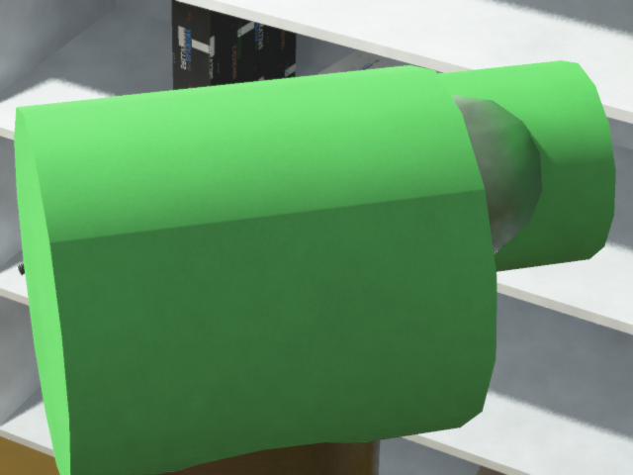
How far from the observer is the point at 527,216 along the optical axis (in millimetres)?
697

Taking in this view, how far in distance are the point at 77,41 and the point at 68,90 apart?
0.395 ft

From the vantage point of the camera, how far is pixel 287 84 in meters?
0.399

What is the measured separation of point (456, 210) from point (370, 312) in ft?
0.092

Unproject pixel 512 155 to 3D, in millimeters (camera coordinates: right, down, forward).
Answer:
(70, -29, 644)

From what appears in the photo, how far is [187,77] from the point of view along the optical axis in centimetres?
200.9

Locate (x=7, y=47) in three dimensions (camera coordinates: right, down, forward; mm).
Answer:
(-355, -218, 2072)

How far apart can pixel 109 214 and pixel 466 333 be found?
8.0 centimetres

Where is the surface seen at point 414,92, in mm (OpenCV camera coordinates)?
(22, -32, 395)

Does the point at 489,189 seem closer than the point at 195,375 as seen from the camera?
No

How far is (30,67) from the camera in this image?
6.983 ft

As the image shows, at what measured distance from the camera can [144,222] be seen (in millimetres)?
364

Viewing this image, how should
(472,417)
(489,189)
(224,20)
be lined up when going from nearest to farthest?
(472,417)
(489,189)
(224,20)

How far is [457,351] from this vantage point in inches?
15.07

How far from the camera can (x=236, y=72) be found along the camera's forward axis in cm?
202.7

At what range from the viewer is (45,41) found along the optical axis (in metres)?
2.143

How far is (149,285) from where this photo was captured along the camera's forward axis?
36.2cm

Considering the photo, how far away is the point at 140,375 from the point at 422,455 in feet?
6.361

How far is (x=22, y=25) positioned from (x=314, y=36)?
474 millimetres

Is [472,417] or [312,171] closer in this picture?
[312,171]

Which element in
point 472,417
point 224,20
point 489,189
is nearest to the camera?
point 472,417

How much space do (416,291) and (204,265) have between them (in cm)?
4.5
